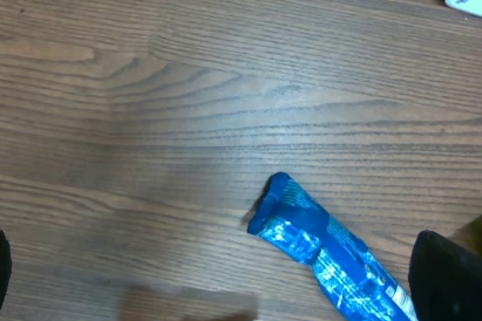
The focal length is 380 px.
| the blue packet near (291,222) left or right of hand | right |
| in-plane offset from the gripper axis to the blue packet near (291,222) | right: 7.0cm, down: 13.9cm |
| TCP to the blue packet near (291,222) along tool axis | 16.8cm |
